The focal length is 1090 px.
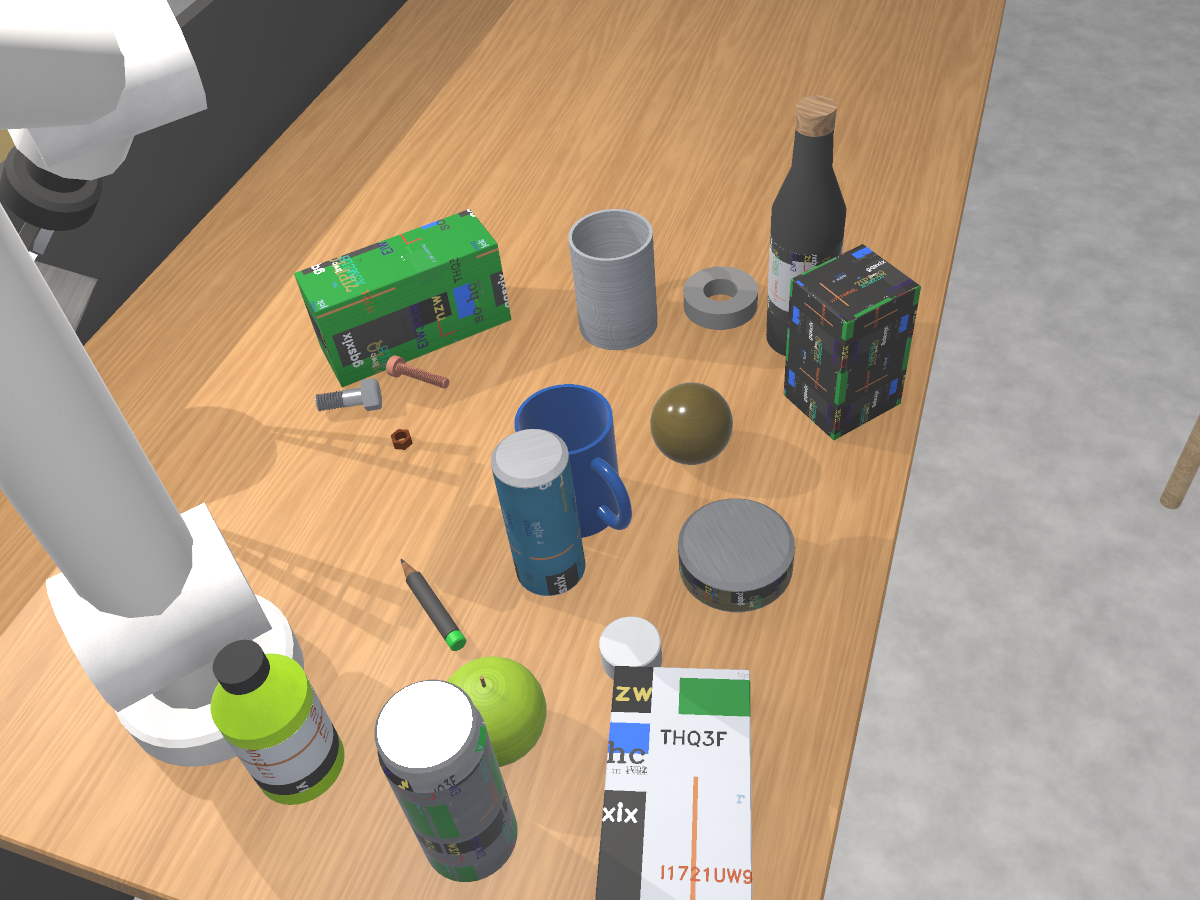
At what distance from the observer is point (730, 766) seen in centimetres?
67.5

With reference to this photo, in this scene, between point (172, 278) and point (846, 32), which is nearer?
point (172, 278)

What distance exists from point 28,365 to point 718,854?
46.1cm

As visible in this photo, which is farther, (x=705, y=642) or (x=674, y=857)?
(x=705, y=642)

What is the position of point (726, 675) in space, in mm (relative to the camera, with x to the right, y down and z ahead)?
(84, 149, 718)

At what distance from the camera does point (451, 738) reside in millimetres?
576

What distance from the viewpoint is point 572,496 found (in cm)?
75.7

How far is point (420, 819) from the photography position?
23.91 inches

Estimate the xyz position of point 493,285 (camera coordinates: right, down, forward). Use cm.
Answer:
(-9.7, -15.1, 99.5)

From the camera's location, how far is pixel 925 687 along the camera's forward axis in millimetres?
1409

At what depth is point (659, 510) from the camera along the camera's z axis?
86.3 cm

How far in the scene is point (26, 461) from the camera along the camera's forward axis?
22.25 inches

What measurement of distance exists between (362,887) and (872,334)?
53.0cm

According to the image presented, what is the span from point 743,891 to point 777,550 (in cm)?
24.6

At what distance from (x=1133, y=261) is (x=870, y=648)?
147.6 cm

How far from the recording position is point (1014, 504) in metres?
1.59

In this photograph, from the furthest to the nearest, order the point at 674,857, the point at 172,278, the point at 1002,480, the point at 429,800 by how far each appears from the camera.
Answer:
the point at 1002,480 → the point at 172,278 → the point at 674,857 → the point at 429,800

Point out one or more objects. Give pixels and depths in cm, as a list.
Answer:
- bottle [275,723]: 65.5 cm
